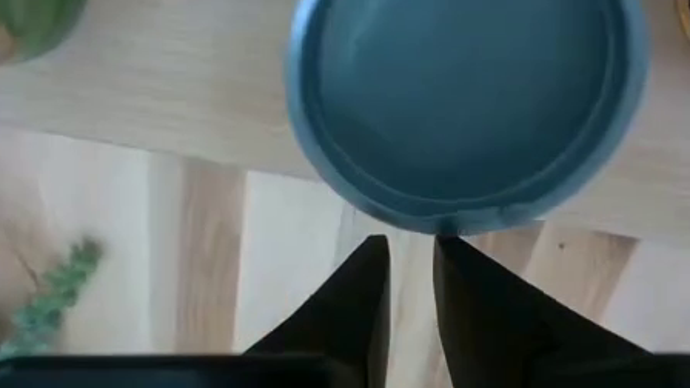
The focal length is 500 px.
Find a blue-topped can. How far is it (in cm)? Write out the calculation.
Pixel: (467, 59)
Endpoints: (288, 61), (647, 61)
Size in pixels = 647 - 288 = 359 px
True size: about 7.8 cm
Distance = focal length * true size / size in pixels = 500 * 7.8 / 359 = 10.9 cm
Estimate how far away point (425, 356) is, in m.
0.254
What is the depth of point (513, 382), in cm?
6.3
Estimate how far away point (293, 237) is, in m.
0.228
